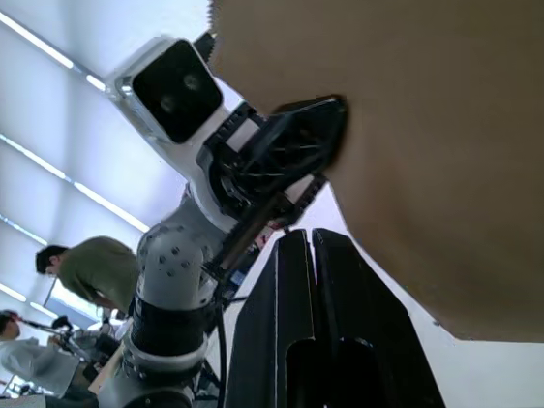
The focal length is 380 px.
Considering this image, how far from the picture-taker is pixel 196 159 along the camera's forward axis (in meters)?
0.204

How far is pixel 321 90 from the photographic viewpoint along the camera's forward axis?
118 mm

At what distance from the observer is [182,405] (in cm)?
28.3

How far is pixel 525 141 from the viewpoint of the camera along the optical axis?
0.097 metres

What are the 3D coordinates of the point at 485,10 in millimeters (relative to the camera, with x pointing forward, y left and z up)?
(86, -49, 44)

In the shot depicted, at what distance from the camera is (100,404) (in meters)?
0.279

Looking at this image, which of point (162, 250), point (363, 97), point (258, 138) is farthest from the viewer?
point (162, 250)

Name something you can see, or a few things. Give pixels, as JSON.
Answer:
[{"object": "bag", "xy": [438, 120]}]

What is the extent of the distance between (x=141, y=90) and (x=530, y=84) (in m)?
0.153

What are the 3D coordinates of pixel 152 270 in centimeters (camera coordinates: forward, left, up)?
(25.4, 7.9, -4.4)

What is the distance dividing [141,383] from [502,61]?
0.955 feet

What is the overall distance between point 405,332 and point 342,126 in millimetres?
76

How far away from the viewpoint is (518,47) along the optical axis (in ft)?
0.284

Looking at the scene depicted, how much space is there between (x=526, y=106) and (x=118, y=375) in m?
0.305

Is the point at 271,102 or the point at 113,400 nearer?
the point at 271,102

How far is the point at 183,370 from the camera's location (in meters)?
0.284

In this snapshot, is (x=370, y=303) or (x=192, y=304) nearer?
(x=370, y=303)

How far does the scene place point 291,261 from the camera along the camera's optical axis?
3.02 inches
